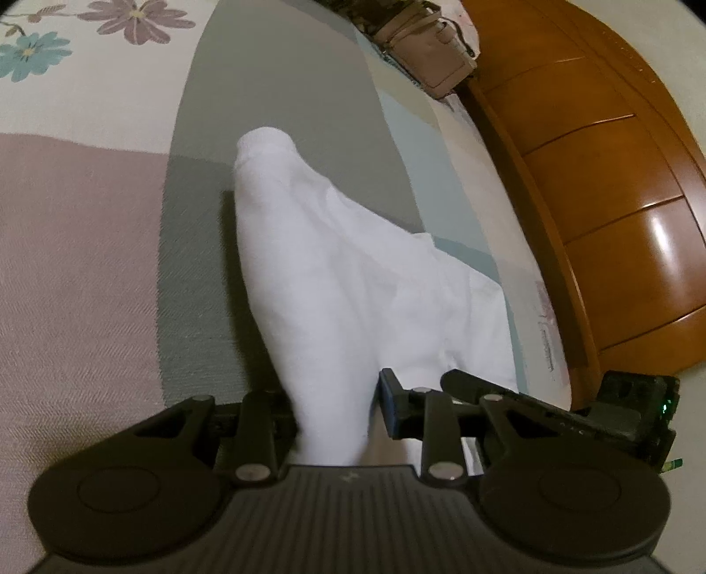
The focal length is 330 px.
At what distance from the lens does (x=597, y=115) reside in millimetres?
568

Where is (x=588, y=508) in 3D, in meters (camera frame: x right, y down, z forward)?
(0.045, 0.040, 0.041)

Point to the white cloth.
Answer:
(353, 283)

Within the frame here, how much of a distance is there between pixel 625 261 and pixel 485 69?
69.9 centimetres

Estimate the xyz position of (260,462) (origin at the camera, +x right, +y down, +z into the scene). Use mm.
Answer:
(-20, 37, 65)

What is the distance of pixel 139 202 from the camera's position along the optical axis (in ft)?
0.42

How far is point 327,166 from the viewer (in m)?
0.24

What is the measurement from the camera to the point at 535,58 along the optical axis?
670mm

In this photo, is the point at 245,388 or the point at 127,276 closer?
the point at 127,276

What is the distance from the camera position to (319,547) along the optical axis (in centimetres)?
4.2

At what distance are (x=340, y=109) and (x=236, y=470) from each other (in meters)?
0.32

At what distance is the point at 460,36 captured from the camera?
488mm

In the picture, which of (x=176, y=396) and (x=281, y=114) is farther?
(x=281, y=114)

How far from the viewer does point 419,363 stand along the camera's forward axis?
0.617 ft

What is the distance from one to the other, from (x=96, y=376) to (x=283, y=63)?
300 millimetres

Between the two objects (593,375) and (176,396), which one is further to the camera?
(593,375)

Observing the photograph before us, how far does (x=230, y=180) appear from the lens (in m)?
0.17

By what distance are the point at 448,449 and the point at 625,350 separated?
2.330 ft
